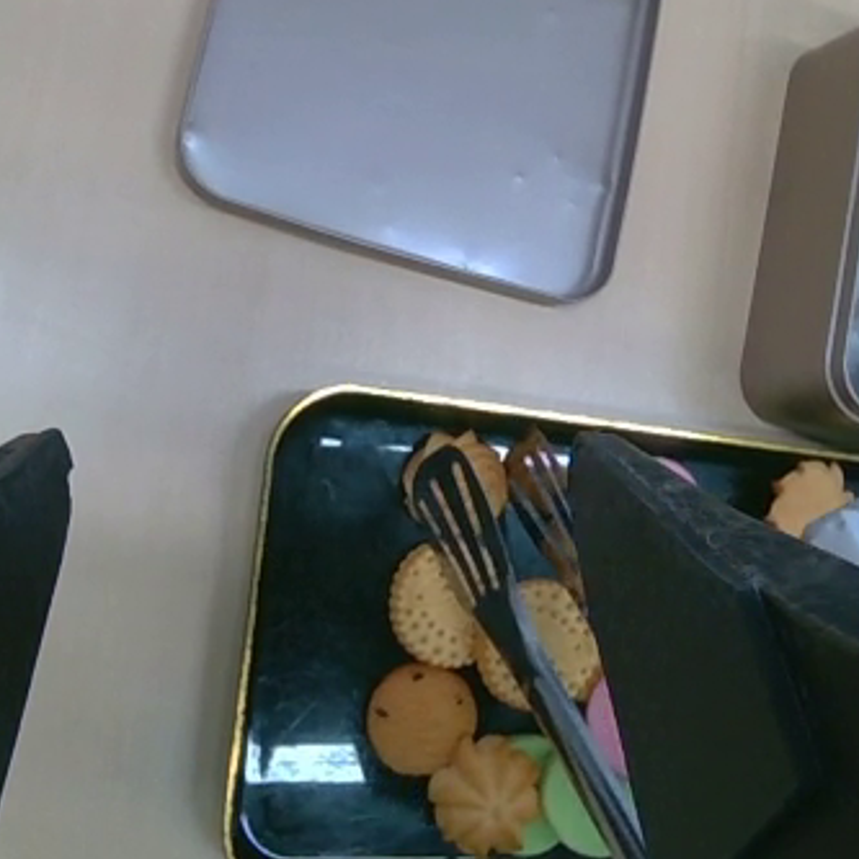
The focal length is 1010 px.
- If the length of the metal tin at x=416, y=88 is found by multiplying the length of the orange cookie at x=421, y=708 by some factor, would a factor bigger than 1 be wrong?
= no
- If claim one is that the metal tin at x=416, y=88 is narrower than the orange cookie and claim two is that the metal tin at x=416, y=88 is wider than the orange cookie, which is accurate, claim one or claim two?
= claim two
